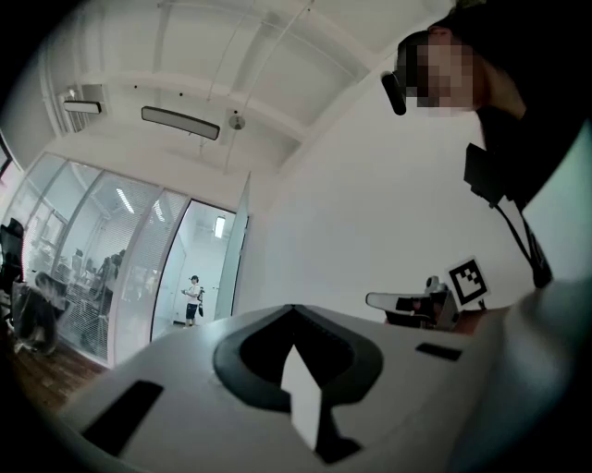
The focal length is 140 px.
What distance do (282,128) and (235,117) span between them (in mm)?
914

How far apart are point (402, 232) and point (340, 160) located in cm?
82.4

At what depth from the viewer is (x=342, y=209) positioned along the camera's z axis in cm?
87.3

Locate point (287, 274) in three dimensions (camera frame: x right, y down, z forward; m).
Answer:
(-0.075, 0.343, 1.201)

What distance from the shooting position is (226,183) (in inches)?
80.64

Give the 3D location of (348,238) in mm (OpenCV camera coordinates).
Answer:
(298, 16, 763)

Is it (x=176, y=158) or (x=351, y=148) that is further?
(x=176, y=158)

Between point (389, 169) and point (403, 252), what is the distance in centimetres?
45.6

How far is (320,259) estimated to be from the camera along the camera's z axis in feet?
3.000

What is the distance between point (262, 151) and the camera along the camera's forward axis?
2.504m

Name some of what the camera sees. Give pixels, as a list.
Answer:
- person (194,300)
- tall pale-green pane (231,264)

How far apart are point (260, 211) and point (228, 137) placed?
162.7 cm

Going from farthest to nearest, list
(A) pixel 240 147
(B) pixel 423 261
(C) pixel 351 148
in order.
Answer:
1. (A) pixel 240 147
2. (C) pixel 351 148
3. (B) pixel 423 261

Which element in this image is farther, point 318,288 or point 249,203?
point 249,203

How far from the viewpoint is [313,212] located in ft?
3.837

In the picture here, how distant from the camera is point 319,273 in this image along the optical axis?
0.875m

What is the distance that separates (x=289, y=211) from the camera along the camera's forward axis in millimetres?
1566

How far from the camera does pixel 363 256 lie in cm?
64.0
